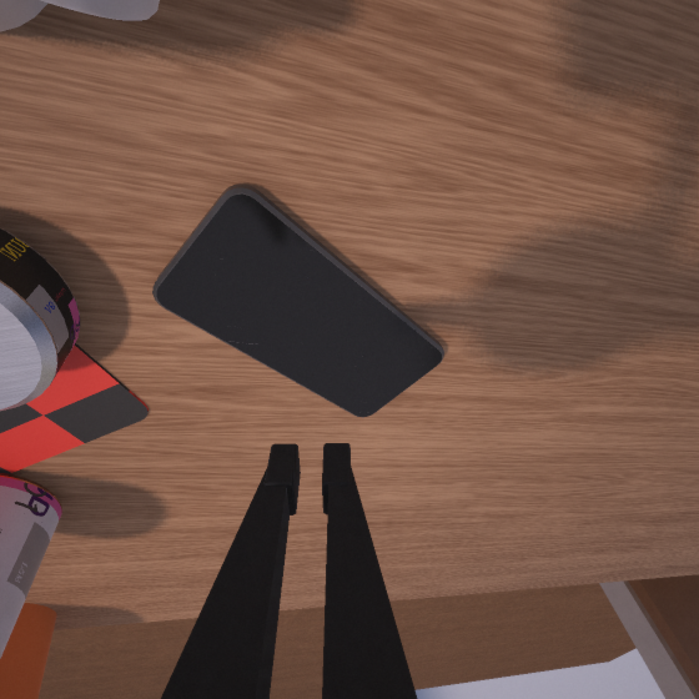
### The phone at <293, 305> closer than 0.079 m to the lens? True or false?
false

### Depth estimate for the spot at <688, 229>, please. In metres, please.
Close to 0.212 m.

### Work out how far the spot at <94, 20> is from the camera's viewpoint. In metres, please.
It's about 0.128 m away.

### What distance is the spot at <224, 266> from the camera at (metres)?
Around 0.179 m.

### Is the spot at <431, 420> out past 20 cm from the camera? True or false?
true

